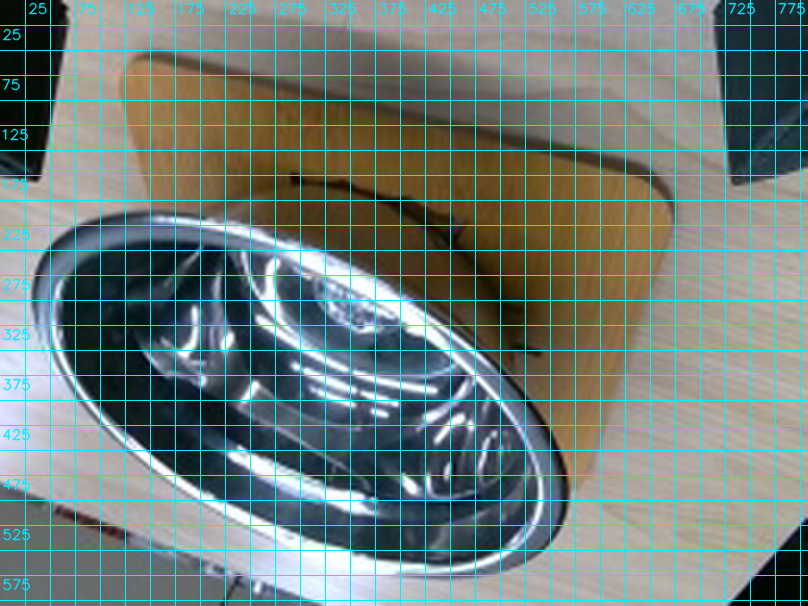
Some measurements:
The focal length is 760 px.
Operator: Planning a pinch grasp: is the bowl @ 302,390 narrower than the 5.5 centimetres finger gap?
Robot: no
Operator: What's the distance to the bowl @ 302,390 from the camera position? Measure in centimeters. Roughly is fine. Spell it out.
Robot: twenty-four centimetres
